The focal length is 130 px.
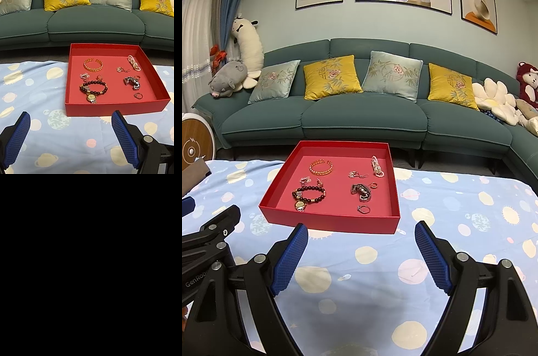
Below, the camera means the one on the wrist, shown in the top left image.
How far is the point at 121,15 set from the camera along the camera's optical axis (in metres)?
0.845

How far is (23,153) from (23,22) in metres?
0.906

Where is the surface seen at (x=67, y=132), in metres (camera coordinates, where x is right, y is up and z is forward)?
(-0.037, -0.093, 0.249)

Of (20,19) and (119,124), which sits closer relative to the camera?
(119,124)

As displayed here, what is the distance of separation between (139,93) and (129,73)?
81mm

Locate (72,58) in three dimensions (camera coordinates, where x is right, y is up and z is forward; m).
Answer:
(-0.048, 0.092, 0.418)

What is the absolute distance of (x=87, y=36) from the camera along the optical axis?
2.693ft

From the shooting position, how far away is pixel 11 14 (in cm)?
90.1

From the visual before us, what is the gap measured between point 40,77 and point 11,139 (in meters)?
0.301

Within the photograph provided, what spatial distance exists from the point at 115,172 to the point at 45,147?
0.139 m

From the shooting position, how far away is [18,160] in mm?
193

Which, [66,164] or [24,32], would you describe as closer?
[66,164]

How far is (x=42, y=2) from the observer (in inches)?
40.00

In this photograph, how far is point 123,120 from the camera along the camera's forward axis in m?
0.100

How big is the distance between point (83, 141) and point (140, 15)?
3.453ft

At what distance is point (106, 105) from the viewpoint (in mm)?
247

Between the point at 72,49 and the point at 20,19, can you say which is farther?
the point at 20,19

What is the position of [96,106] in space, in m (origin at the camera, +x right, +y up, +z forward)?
(0.019, -0.038, 0.248)

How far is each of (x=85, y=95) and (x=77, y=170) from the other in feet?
0.572

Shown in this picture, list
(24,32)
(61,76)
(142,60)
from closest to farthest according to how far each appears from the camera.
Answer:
(61,76)
(142,60)
(24,32)

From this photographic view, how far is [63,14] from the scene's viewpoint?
0.844m

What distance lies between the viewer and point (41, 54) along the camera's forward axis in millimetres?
1130

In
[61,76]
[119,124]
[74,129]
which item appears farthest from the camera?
[61,76]
